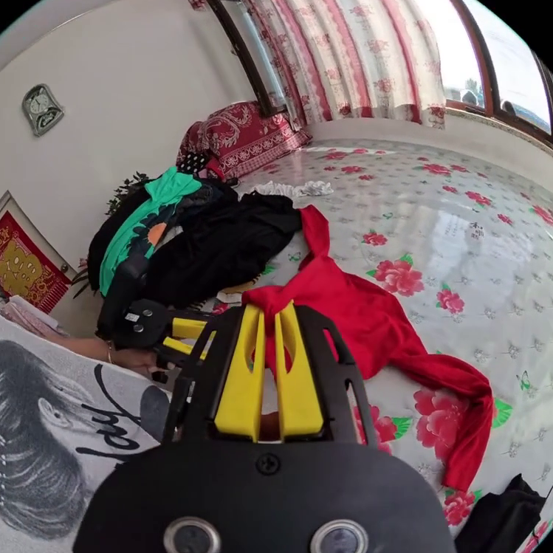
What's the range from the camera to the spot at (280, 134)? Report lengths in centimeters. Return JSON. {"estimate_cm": 236.2}
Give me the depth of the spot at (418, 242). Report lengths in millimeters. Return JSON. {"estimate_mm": 832}
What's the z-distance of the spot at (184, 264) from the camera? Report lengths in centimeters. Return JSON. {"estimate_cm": 91.1}
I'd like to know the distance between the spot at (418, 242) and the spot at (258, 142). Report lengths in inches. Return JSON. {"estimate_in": 86.9}
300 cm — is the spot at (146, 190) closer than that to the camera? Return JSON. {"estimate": true}
